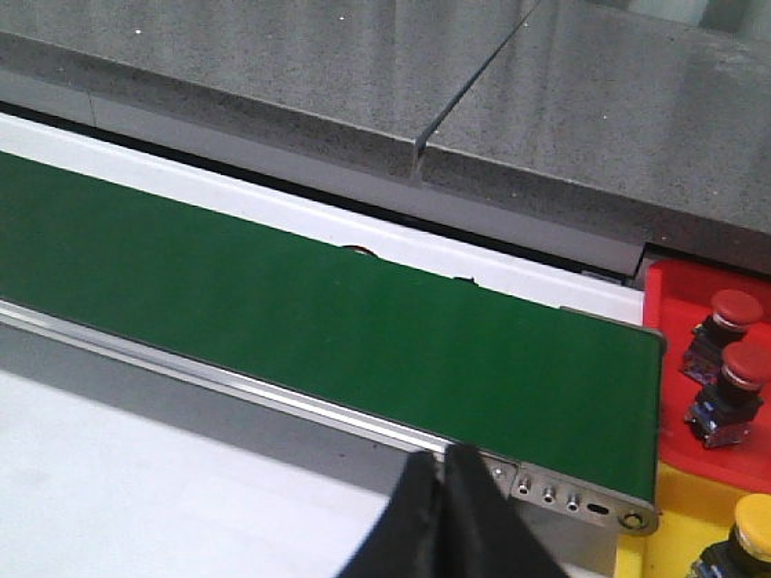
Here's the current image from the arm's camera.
Query: If I add a logo on one half, which half makes it overlap the yellow button @ 770,523, left or right?
Result: right
Query: As seen from the camera, a string stretched from the gripper to the yellow button @ 770,523 would run in which direction, left or right?
Result: right
